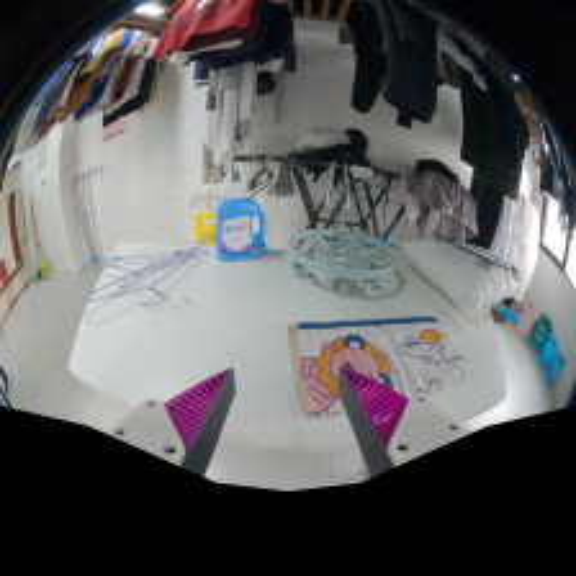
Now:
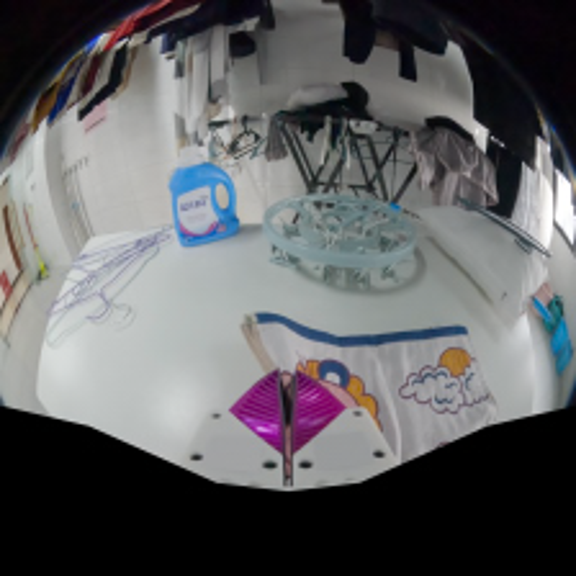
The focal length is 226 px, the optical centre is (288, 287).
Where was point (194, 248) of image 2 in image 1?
[230, 262]
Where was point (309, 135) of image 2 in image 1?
[315, 175]
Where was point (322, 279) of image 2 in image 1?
[331, 288]
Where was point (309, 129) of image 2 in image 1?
[315, 171]
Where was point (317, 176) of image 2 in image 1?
[317, 212]
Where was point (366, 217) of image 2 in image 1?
[361, 248]
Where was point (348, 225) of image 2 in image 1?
[348, 254]
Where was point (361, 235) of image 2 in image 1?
[357, 261]
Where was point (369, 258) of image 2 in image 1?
[364, 273]
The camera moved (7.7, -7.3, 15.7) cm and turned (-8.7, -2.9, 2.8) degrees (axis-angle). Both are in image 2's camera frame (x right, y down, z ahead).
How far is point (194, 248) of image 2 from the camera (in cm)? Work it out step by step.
In image 1: (230, 262)
Lens distortion: too large to triangulate
Estimated depth ≈ 48.9 cm
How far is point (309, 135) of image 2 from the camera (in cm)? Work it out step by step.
In image 1: (315, 175)
Lens distortion: too large to triangulate
Estimated depth ≈ 97.1 cm
